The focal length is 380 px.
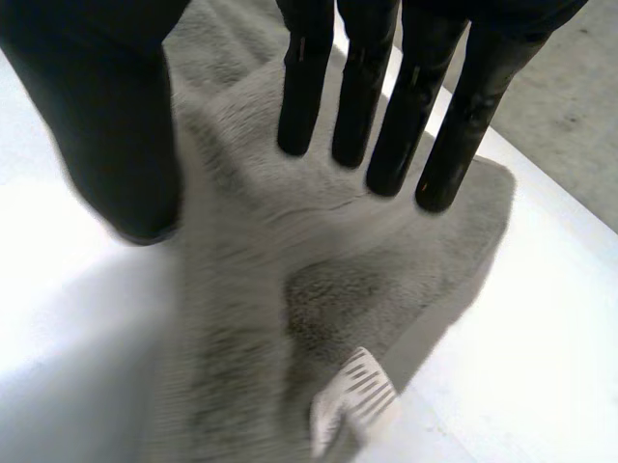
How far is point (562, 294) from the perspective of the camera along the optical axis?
1.047 ft

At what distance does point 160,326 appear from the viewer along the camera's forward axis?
0.485ft

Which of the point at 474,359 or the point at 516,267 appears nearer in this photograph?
the point at 474,359

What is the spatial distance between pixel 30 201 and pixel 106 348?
7.3 centimetres

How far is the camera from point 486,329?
23.6cm

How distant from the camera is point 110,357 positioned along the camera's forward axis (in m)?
0.134

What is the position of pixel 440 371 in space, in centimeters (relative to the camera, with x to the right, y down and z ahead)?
(7.0, 7.4, 19.5)

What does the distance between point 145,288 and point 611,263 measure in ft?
1.678

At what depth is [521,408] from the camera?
0.205 meters

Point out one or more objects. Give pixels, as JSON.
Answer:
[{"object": "white label", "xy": [356, 399]}, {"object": "towel", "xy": [290, 290]}]

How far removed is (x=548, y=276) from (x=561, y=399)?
0.443 ft

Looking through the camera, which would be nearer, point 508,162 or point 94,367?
point 94,367

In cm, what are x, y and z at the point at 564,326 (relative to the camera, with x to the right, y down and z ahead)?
(19.5, 7.4, 28.4)

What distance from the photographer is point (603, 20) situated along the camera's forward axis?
0.504 m

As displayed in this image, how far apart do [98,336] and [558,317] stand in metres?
0.310

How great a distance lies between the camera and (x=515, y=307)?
0.270 meters

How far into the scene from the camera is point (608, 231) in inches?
21.07

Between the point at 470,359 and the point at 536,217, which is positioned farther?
the point at 536,217
